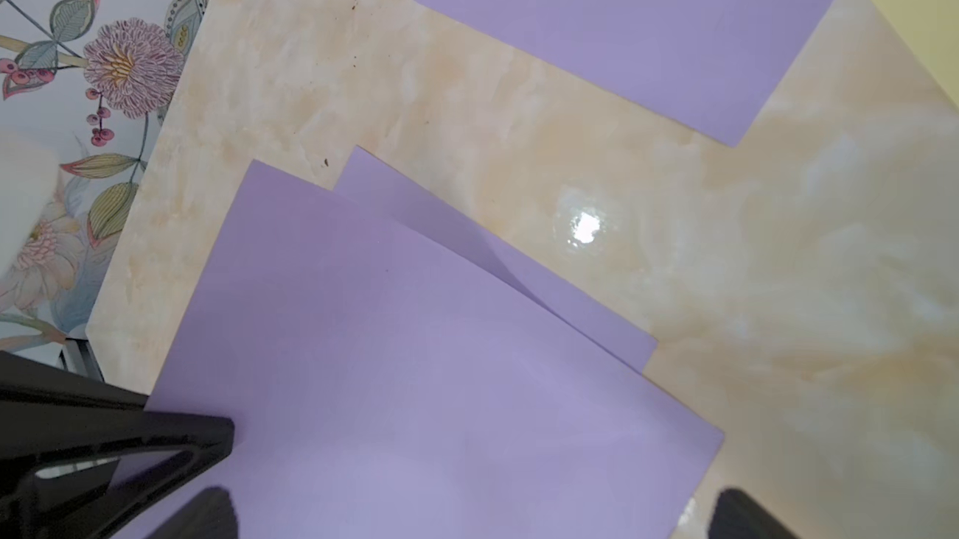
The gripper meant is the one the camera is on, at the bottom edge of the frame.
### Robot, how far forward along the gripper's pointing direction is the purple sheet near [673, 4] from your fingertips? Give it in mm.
145 mm

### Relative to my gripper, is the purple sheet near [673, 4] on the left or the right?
right

